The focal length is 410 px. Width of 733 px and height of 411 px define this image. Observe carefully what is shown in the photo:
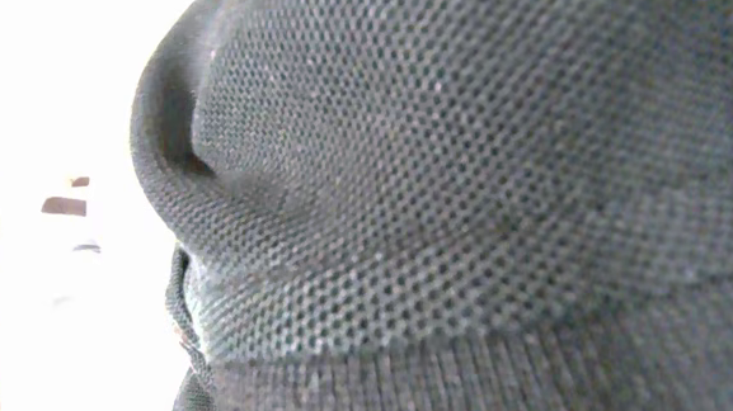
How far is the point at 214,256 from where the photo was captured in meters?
0.073

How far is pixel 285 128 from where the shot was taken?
0.074 m

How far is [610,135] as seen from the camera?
0.060m

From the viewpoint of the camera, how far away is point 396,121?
0.213 ft

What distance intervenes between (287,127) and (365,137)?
15mm

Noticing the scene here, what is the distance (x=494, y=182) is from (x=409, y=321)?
24 millimetres

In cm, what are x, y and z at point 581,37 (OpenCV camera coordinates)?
(3.1, -2.4, 5.8)

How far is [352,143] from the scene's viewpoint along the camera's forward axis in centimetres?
6.9

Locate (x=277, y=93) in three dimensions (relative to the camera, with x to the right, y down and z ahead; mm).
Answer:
(-16, -20, 73)

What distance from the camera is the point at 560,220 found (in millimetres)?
60

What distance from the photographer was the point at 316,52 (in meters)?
0.069

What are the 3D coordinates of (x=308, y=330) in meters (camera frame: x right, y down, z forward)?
(-0.009, 0.019, 0.064)

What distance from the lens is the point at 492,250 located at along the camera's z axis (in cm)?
6.1

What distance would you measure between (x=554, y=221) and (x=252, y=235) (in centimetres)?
4.9

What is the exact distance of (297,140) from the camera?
0.073 m
